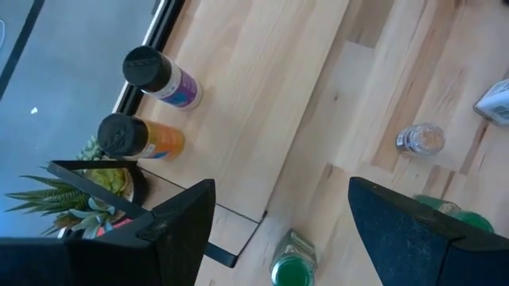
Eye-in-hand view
Prompt: Which side should I shove the orange-filled jar @ (135, 138) from, right or left, so it slides out of the frame across the more distant side edge?
Response: left

Prompt: To push the purple-labelled jar @ (153, 72) out of the shot without it ever being centred, should the camera turn right or left?
Response: right

Prompt: Which direction, right or left, in the camera's frame, would you tell someone to slide the orange-filled jar @ (135, 138) so it sits level with the gripper side to side?
Response: right

